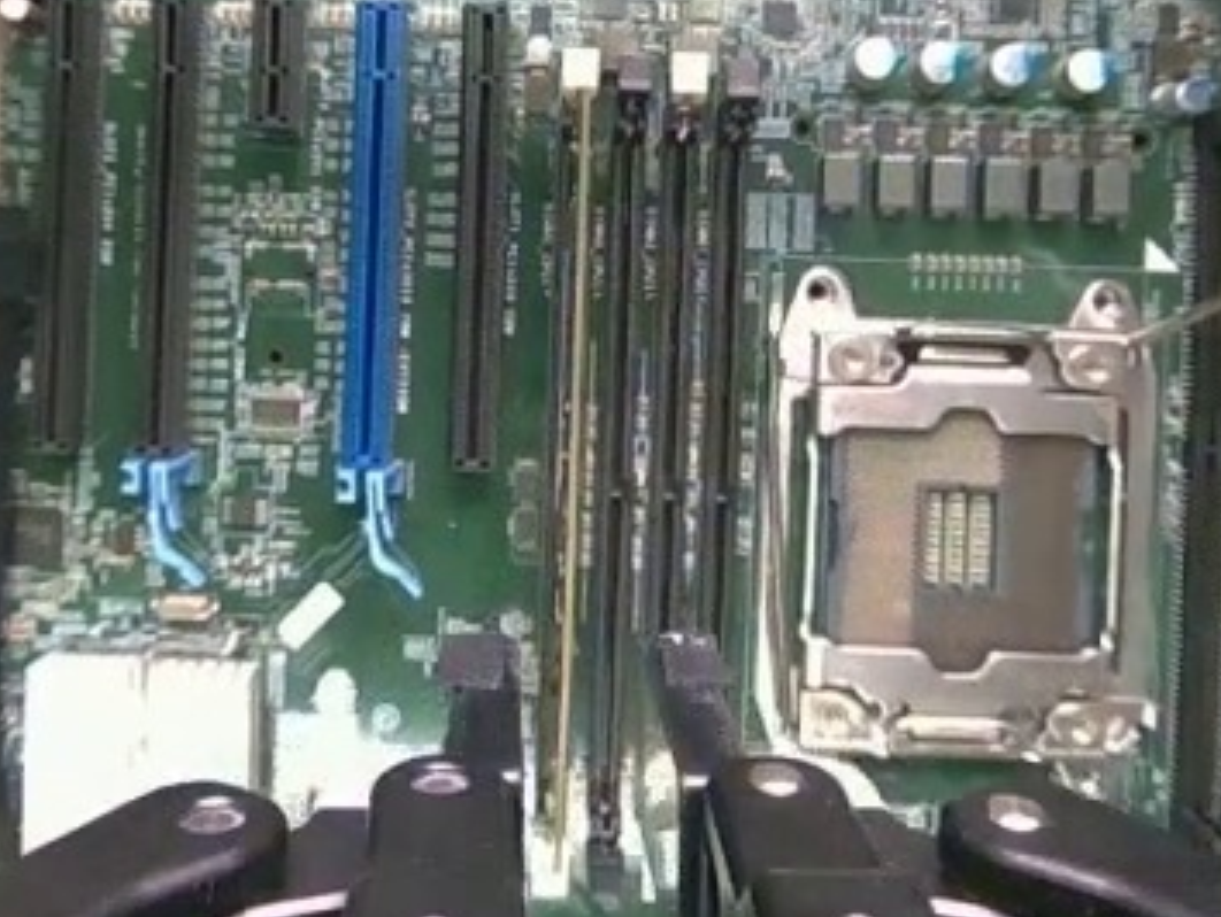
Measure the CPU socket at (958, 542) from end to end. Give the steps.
Actual size ≈ 8.5 cm
Edge pixels: (954, 758), (963, 320)
Apparent size = √((963 - 954)² + (758 - 320)²) = 438 px
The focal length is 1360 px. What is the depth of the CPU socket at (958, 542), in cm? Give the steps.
Depth = focal length · actual size / apparent size = 1360 · 8.5 / 438 = 26.4 cm
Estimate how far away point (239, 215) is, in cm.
27.1
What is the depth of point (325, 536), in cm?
26.9
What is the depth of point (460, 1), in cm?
27.0
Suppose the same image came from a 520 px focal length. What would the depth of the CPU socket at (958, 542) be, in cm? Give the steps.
Depth = focal length · actual size / apparent size = 520 · 8.5 / 438 = 10.1 cm
